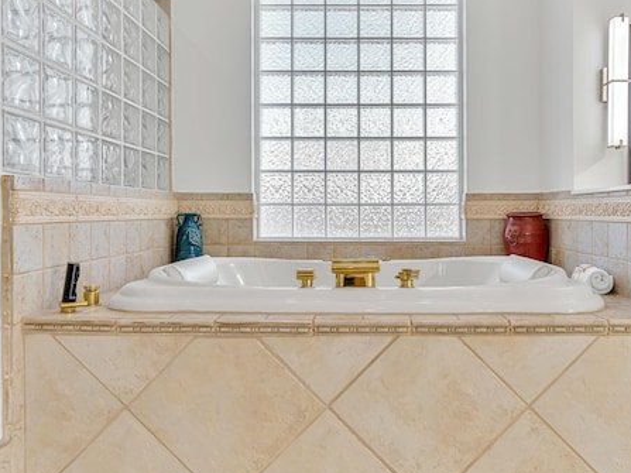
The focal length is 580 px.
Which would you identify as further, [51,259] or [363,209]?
[363,209]

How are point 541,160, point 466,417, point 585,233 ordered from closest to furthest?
point 466,417, point 585,233, point 541,160

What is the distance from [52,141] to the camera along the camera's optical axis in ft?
5.99

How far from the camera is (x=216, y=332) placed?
1582 mm

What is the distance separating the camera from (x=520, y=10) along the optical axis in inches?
107

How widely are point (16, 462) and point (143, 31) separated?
68.1 inches

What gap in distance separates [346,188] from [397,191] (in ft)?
0.83

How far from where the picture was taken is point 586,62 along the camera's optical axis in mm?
2300

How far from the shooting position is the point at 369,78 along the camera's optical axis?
9.42 feet

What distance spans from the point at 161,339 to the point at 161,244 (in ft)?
3.74

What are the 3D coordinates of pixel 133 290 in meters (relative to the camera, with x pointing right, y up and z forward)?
(-0.54, -0.16, 1.77)

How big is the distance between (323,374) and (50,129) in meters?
1.10

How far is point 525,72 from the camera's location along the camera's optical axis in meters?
2.72

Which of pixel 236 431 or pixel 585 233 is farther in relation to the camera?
pixel 585 233

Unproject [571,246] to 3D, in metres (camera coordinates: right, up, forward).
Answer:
(1.07, -0.04, 2.38)

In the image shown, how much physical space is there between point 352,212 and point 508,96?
37.1 inches

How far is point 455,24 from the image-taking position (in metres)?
2.82

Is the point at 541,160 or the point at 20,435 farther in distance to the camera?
the point at 541,160

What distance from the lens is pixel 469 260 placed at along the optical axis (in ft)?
8.52

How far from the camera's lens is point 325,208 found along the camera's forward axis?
2911mm

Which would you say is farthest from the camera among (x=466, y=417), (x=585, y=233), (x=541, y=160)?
(x=541, y=160)

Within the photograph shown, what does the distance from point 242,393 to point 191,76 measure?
1.77 metres

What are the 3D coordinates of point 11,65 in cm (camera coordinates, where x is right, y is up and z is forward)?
(-80, 45, 160)
